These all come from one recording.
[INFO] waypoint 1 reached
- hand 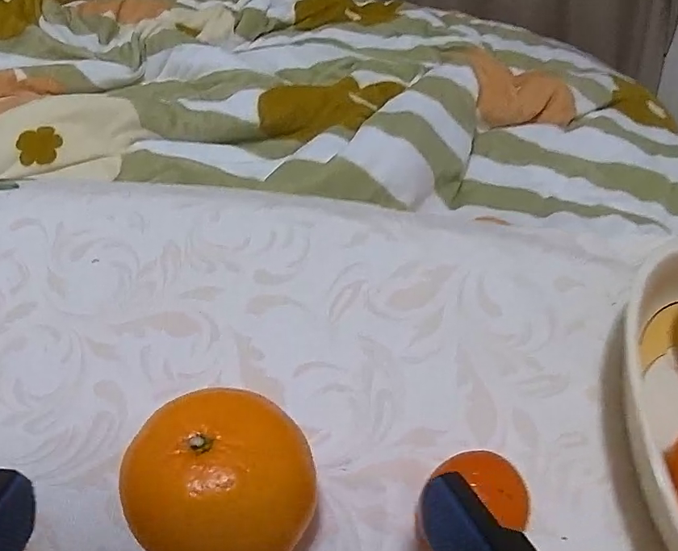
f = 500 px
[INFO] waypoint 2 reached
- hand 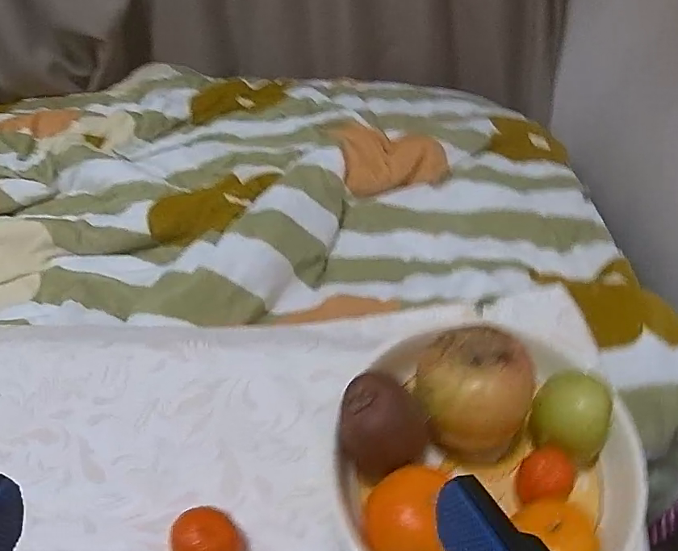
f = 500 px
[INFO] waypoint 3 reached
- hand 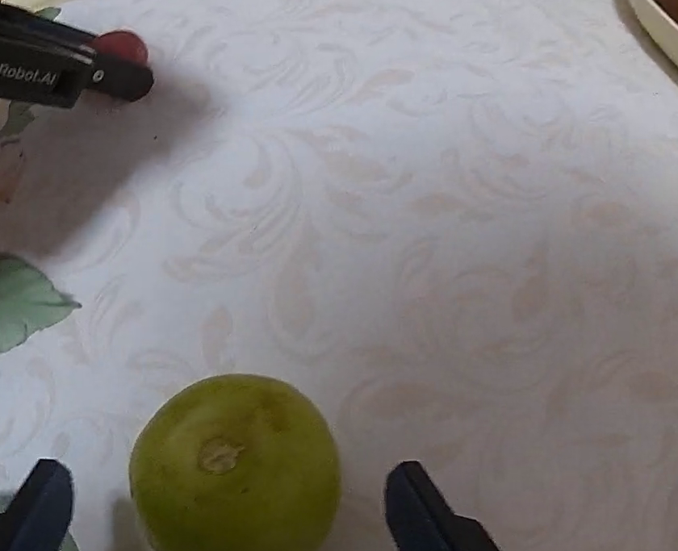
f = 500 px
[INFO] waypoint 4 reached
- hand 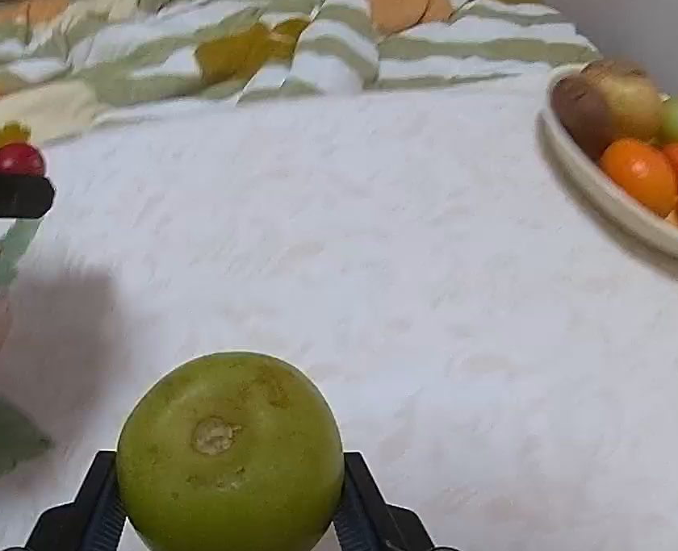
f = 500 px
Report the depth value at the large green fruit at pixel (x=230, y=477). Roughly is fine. 8cm
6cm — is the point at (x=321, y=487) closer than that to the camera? no
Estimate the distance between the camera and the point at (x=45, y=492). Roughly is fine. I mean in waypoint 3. 8cm
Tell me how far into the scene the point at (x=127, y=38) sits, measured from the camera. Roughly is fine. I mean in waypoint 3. 20cm
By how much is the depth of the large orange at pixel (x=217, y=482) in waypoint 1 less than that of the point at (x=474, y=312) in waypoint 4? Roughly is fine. 14cm
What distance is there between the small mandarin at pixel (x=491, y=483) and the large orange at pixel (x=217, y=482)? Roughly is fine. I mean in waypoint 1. 8cm
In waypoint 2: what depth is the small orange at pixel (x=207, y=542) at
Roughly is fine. 21cm
